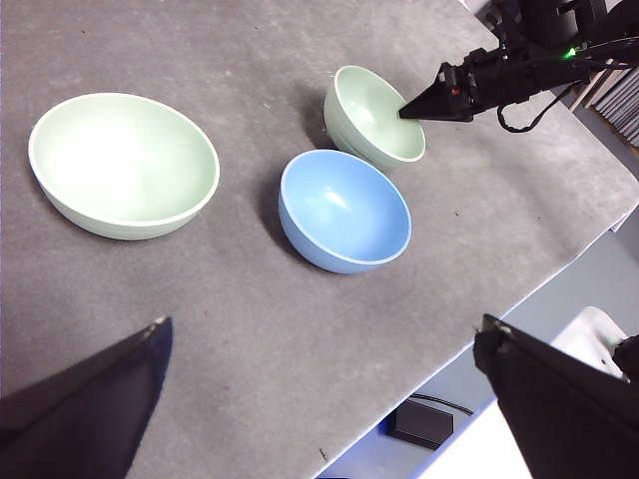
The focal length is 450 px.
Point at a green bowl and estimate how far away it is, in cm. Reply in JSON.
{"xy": [126, 165], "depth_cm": 40.8}
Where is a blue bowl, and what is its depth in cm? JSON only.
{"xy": [344, 209], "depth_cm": 49.0}
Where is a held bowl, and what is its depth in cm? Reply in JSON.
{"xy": [368, 116], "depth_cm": 60.0}
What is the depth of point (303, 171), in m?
0.453
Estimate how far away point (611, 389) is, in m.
0.088
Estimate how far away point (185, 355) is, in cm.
34.6
